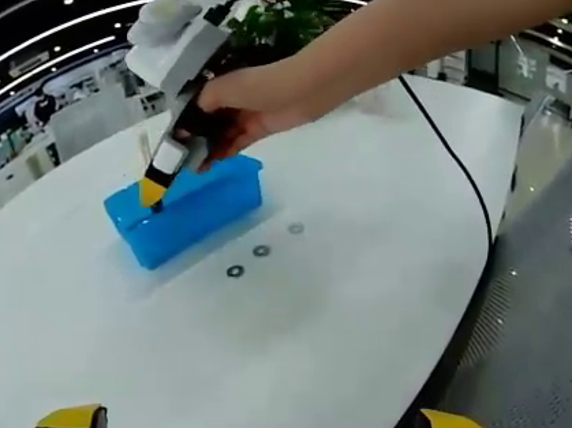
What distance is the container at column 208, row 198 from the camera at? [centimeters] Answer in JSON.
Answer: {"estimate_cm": 28.8}
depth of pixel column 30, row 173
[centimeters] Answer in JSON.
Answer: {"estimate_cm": 165.8}
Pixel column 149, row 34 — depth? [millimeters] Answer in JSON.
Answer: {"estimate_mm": 163}
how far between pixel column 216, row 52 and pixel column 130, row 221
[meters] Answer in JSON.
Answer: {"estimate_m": 0.246}
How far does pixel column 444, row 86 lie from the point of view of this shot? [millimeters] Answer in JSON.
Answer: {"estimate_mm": 1087}
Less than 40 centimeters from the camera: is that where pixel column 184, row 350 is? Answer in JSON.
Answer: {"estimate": true}
